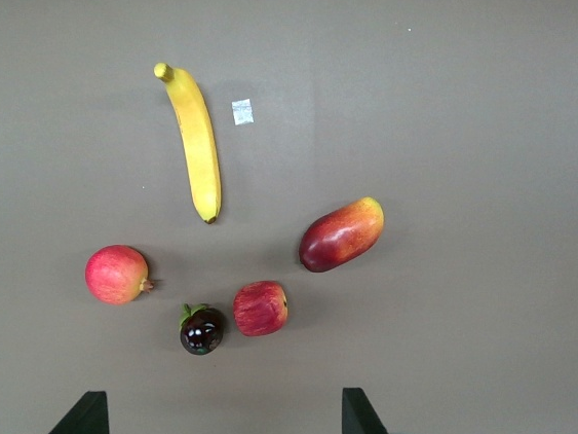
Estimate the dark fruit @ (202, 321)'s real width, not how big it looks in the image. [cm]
5.6 cm
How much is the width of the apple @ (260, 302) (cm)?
6.8 cm
